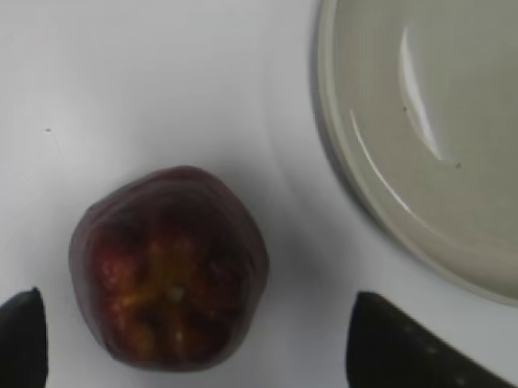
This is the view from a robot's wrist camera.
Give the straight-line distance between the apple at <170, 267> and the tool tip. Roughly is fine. around 3 cm
